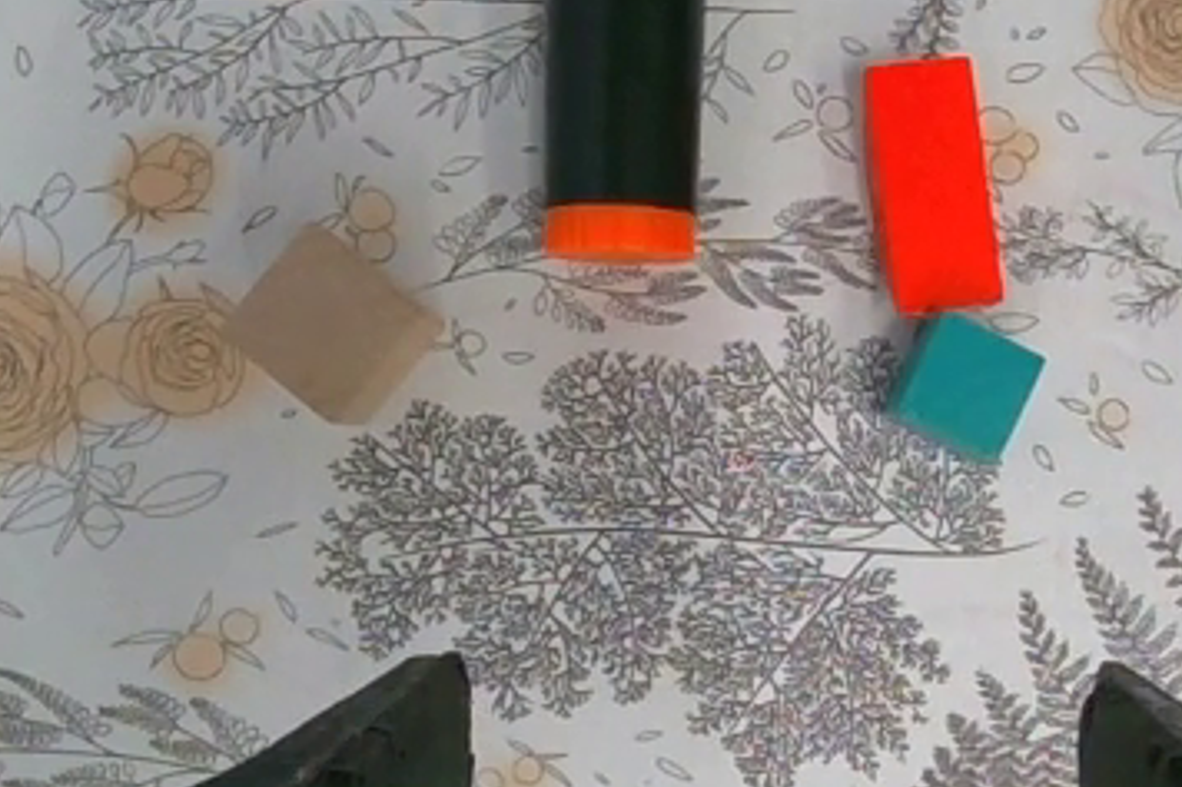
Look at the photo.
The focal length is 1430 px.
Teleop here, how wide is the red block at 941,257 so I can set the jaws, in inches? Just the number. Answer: 1.0
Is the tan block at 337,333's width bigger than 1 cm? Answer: yes
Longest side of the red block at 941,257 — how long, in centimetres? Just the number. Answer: 5.4
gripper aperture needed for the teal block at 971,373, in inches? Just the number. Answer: 1.0
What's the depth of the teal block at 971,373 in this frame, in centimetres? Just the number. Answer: 30.6
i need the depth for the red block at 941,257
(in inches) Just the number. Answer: 12.3
